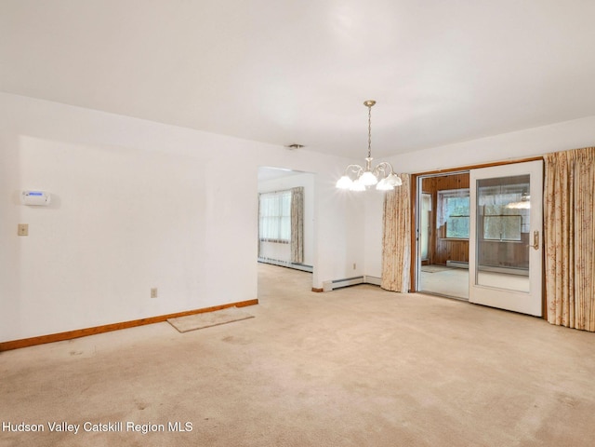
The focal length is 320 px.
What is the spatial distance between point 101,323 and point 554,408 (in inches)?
171

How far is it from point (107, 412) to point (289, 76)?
2920 millimetres

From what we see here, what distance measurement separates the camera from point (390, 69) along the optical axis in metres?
2.62

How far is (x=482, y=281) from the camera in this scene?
4.95 m

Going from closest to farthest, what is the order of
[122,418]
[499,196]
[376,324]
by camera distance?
[122,418] < [376,324] < [499,196]

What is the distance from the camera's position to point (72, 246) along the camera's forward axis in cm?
351

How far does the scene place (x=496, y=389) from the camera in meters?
2.46

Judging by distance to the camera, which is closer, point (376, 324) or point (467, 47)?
point (467, 47)

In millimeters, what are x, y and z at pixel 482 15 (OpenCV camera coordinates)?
(1141, -1278, 1943)

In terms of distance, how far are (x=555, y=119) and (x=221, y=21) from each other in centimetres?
416

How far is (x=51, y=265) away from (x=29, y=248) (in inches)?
10.6

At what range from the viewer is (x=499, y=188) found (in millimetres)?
4781

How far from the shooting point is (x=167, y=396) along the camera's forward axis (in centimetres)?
236

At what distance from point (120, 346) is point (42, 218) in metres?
1.59

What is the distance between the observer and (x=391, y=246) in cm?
595

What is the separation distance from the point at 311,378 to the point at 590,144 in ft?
14.2

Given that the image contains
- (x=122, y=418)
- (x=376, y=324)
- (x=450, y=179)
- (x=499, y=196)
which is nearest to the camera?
(x=122, y=418)

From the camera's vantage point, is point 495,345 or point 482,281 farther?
point 482,281

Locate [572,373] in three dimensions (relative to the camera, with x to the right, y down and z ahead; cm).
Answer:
(236, 129, 272)

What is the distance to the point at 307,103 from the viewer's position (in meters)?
3.40

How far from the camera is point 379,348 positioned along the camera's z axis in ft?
10.6

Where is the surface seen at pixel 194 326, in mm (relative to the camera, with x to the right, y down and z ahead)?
(-1263, 1263, 3883)

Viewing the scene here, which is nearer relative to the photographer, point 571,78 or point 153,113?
point 571,78
